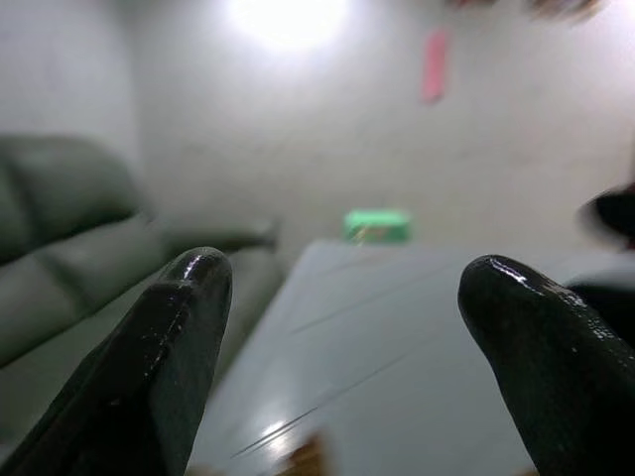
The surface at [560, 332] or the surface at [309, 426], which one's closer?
the surface at [560, 332]
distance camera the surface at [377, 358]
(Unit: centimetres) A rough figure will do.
~41cm
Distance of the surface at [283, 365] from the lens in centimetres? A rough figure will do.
~40cm
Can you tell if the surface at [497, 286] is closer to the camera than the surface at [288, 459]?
yes
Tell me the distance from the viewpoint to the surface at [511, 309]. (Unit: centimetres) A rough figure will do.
~8cm
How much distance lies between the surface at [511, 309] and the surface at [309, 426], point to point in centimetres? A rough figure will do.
~27cm
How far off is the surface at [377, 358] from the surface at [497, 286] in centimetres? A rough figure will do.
~34cm
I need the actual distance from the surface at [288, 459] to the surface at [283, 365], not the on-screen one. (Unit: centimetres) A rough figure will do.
~13cm
